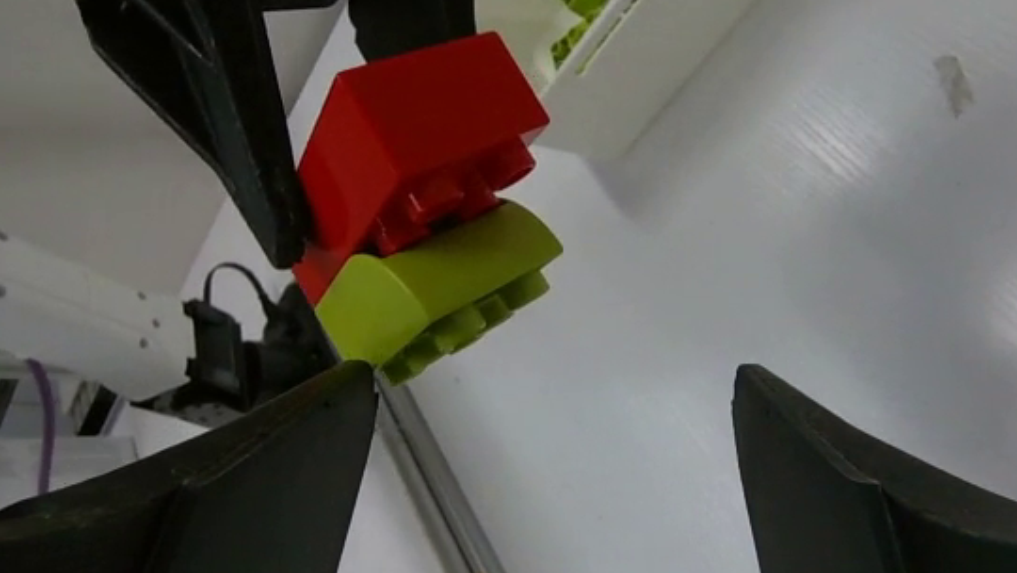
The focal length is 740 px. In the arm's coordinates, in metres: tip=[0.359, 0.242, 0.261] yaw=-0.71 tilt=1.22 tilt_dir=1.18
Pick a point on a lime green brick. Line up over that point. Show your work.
Lime green brick: pixel (398, 311)
Where the gripper would land: (550, 378)
Offset right in the image ~ -0.002 m
Offset up in the image ~ 0.009 m
Image right, in the arm's axes = (cos(yaw), sin(yaw)) = (cos(-0.71), sin(-0.71)) = (0.758, -0.652)
Image up, in the arm's axes = (-sin(yaw), cos(yaw)) = (0.652, 0.758)
Move = offset right * image right + offset up * image up = -0.002 * (0.758, -0.652) + 0.009 * (0.652, 0.758) = (0.004, 0.008) m
Goal = tip + move = (0.359, 0.242) + (0.004, 0.008) = (0.363, 0.250) m
Length of the move = sqrt(0.004**2 + 0.008**2) = 0.009 m
Lined up before moving (within 0.02 m)? 0.009 < 0.02, so yes
